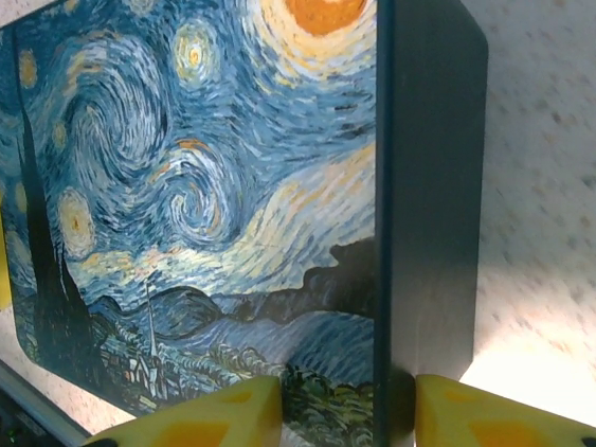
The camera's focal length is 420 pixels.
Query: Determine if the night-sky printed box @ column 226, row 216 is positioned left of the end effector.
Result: yes
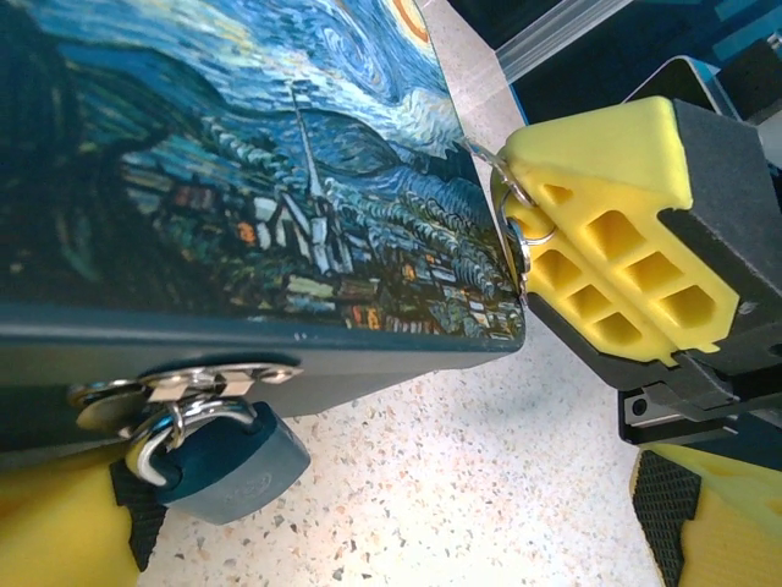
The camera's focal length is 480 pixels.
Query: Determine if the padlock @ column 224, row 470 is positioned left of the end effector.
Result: yes
